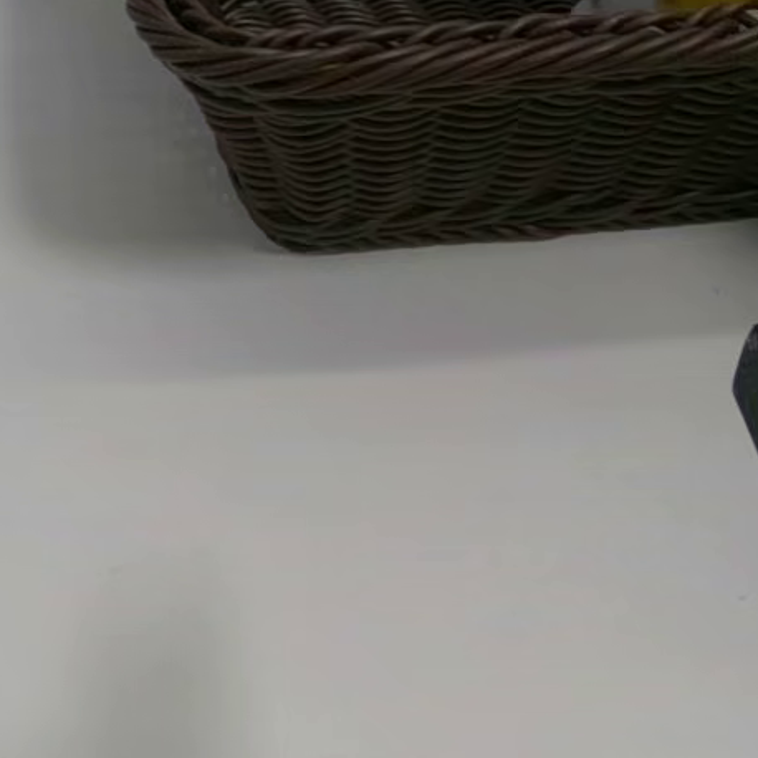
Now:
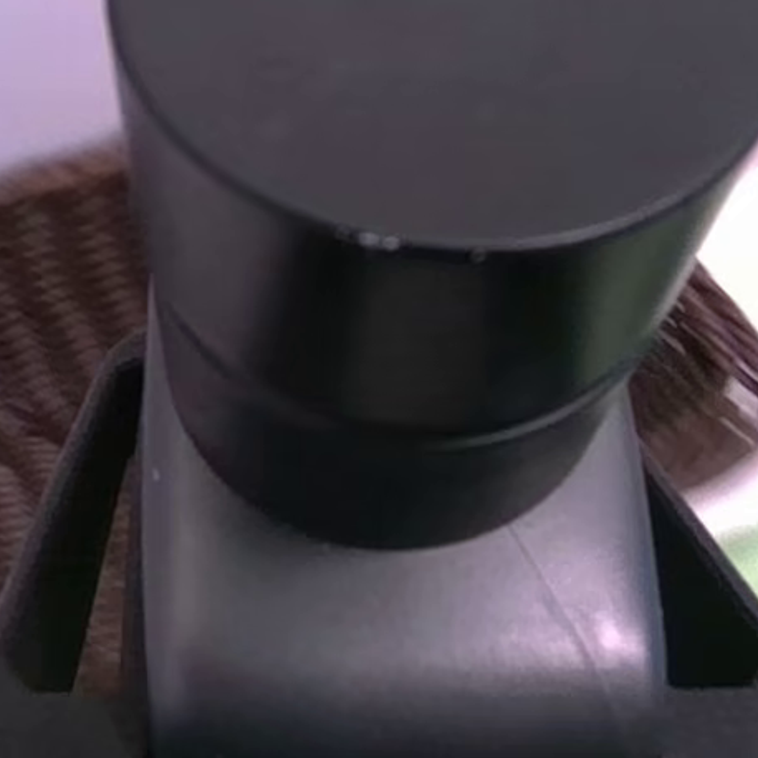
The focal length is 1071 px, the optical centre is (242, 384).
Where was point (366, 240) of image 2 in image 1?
out of view
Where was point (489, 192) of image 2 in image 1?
out of view
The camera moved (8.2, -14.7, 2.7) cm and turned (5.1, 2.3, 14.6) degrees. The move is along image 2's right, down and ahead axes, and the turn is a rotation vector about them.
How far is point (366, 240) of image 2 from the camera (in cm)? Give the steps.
Same point in image 1: out of view, so can't triangulate
Depth: about 4.5 cm
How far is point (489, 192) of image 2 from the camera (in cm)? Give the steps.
Same point in image 1: out of view, so can't triangulate
Depth: about 4.6 cm
